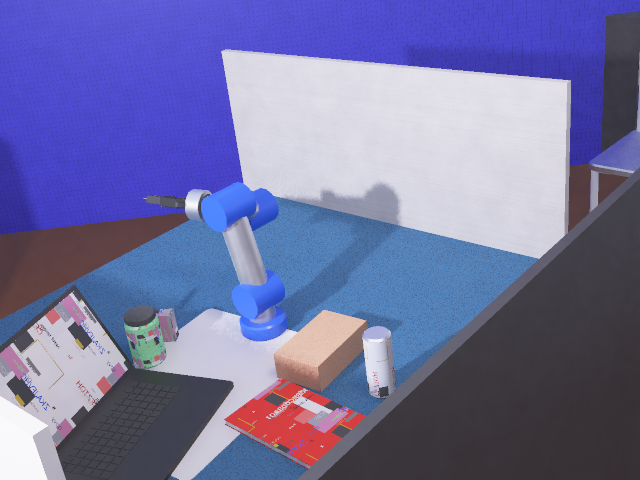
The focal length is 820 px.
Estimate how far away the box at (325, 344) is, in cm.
172.1
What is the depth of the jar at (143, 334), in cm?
173.1
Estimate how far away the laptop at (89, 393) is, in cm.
150.4
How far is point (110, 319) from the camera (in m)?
1.940
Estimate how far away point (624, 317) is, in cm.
165.1
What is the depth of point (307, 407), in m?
1.533
